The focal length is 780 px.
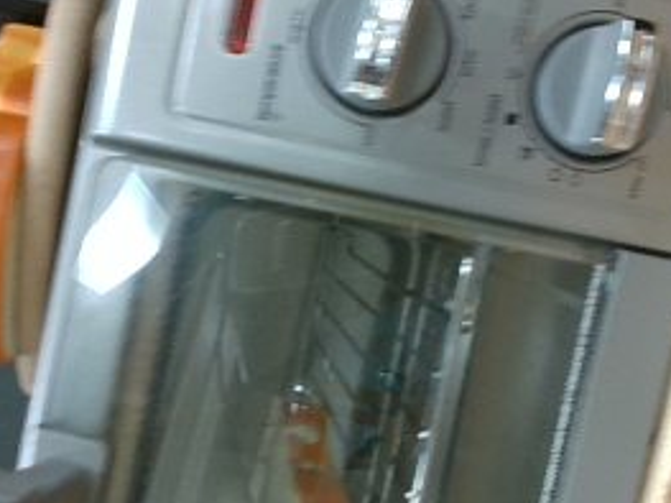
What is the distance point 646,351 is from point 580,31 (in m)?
0.093

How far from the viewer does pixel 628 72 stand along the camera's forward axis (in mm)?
191

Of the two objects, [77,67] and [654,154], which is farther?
[77,67]

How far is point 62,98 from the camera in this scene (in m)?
0.260

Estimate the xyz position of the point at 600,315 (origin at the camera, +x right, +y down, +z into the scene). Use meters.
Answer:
(0.077, 0.019, 0.225)

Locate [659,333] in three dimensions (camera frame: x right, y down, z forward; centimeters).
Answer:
(9.4, 2.4, 22.5)

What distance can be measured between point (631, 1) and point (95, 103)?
0.492 ft

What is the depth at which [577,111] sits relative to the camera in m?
0.205

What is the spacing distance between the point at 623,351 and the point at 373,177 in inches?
3.51

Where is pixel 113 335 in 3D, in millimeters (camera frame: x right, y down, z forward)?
(-63, 24, 227)

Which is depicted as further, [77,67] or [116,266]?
[77,67]

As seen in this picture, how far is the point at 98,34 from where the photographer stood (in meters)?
0.263

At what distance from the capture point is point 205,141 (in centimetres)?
21.5

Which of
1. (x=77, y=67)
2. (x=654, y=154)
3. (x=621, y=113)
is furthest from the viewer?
(x=77, y=67)

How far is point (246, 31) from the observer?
0.210 meters

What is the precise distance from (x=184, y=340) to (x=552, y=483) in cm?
12.0

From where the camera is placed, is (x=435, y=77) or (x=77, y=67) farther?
(x=77, y=67)

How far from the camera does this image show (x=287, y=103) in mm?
211

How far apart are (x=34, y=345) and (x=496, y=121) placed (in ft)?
0.641

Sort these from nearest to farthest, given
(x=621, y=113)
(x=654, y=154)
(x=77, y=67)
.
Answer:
(x=621, y=113)
(x=654, y=154)
(x=77, y=67)

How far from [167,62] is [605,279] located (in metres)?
0.138

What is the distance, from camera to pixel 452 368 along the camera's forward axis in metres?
0.234

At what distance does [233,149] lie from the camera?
0.214 metres
